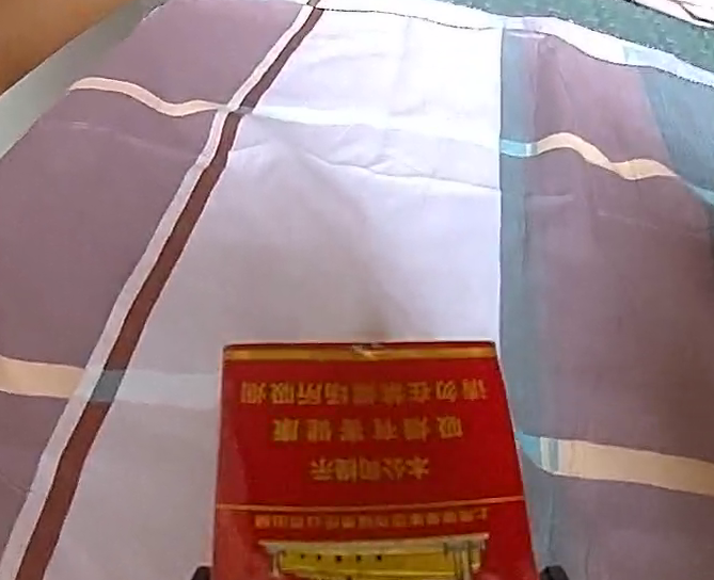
[request] The spot at pixel (74, 15) and the spot at pixel (467, 236): which is further from the camera?
[reply] the spot at pixel (74, 15)
[request] Of the spot at pixel (399, 357) and the spot at pixel (42, 79), which one is farther from the camera?
[reply] the spot at pixel (42, 79)
[request] Distance of the spot at pixel (348, 149) from camera < 70 centimetres? (Y/N)
[reply] Y
[request] Find the depth of the spot at pixel (528, 171). Roughly is fine. Write numbers in words.
[reply] thirty-four centimetres
